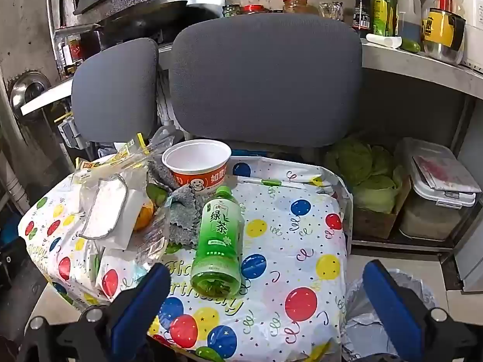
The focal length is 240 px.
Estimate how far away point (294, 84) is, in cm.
39.6
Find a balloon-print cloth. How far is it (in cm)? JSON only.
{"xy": [290, 248], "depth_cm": 36.3}
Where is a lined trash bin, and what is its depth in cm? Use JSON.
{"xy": [364, 330], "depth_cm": 56.3}
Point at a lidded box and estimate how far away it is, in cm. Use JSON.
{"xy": [436, 191], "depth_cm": 59.8}
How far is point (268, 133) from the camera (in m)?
0.468
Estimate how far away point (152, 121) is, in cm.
49.4
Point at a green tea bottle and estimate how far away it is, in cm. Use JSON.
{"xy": [218, 239], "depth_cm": 31.1}
